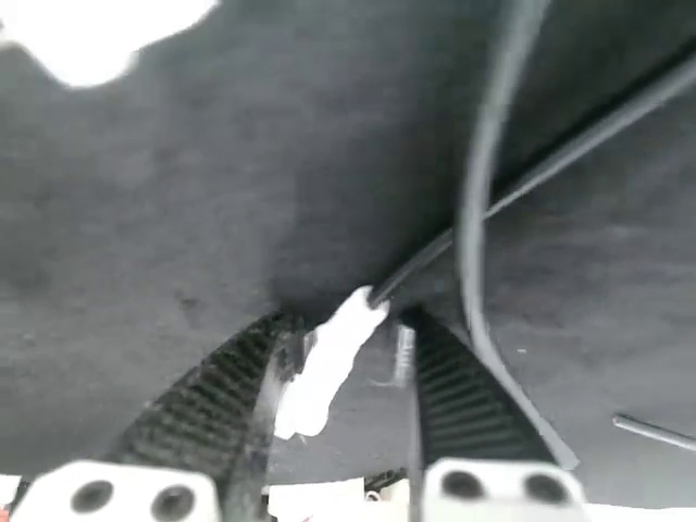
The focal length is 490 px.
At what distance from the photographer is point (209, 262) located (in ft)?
0.33

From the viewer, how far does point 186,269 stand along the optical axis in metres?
0.10

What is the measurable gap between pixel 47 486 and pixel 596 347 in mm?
130

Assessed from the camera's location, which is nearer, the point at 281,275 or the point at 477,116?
the point at 477,116

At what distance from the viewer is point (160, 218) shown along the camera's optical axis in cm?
9.0

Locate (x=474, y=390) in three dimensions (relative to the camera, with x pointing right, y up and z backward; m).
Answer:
(0.026, -0.027, -0.097)

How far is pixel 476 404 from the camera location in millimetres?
94

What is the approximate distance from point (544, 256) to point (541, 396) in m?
0.08

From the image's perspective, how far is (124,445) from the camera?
8.3cm

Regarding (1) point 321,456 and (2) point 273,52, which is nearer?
(2) point 273,52

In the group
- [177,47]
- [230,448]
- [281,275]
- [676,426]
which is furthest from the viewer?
[676,426]

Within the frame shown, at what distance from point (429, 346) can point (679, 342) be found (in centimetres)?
7.7

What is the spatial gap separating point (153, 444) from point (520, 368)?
0.10 meters

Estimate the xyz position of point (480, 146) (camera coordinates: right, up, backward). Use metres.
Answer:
(0.021, 0.016, -0.075)

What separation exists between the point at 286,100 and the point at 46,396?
0.14 meters

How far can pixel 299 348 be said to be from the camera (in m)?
0.12

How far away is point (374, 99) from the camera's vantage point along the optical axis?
0.229 ft

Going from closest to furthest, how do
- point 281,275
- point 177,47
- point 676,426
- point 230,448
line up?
point 177,47, point 230,448, point 281,275, point 676,426

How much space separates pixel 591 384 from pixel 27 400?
181mm

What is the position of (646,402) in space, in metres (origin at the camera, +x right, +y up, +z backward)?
(0.106, -0.052, -0.173)

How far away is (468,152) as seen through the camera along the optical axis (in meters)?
0.08

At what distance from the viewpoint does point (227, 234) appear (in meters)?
0.09
